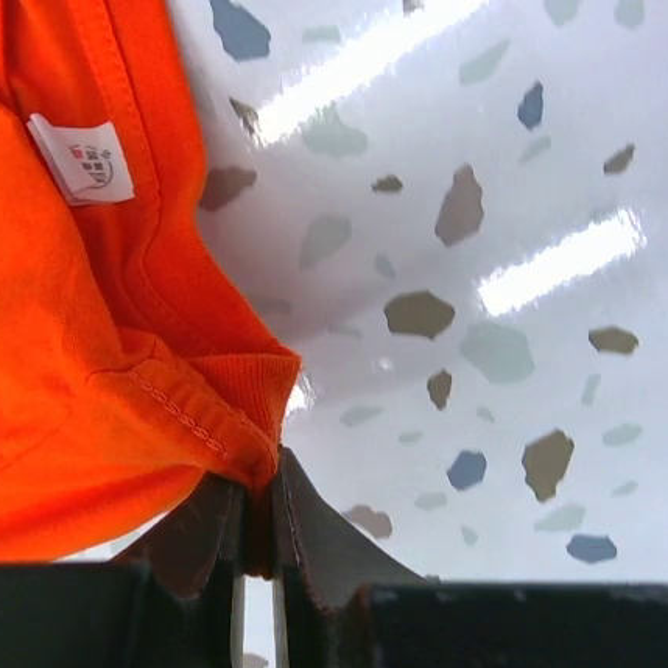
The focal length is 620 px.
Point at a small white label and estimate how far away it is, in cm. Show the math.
Position in the image: (84, 156)
Edges: (51, 171), (117, 138)
Size in the image = √((117 − 51)² + (171 − 138)²) = 74 px
Physical size ≈ 2.2 cm
Distance = focal length × physical size / size in the image = 620 × 2.2 / 74 = 18.4 cm
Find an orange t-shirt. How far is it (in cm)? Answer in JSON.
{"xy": [5, 372], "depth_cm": 19.8}
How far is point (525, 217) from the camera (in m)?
0.176
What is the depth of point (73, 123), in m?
0.178
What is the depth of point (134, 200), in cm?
18.2
